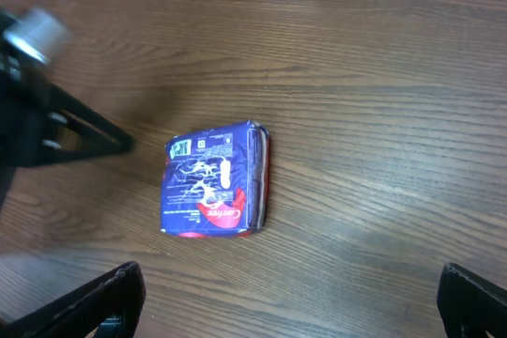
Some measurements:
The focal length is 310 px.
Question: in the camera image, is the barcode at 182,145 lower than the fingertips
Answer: No

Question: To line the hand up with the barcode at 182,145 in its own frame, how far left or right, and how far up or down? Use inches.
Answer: Left: 5.0 inches, then down: 2.1 inches

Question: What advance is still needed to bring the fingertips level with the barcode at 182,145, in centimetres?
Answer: 26.4 centimetres

